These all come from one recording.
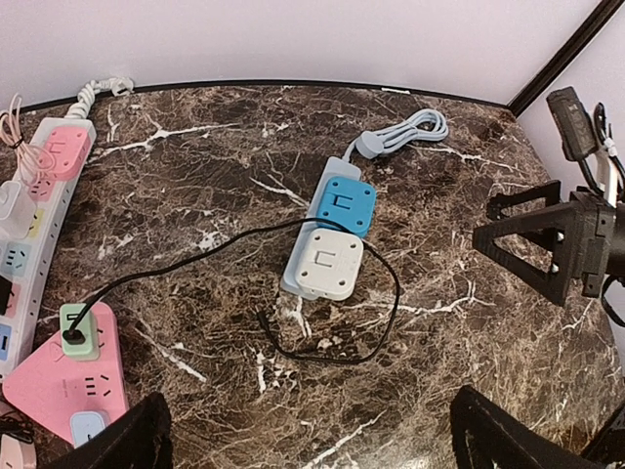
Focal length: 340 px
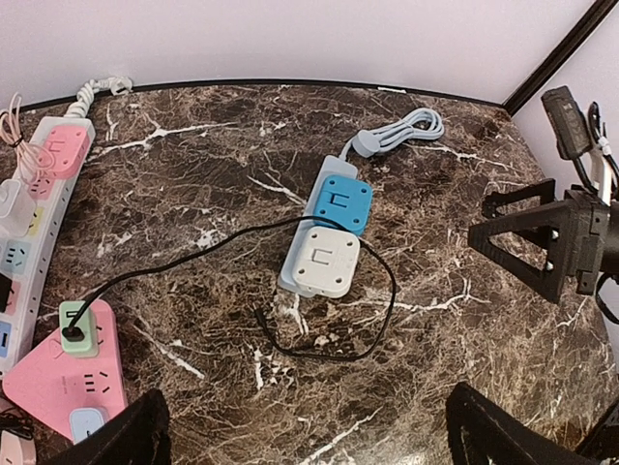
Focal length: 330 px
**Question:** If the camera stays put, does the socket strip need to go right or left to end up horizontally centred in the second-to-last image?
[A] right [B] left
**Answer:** A

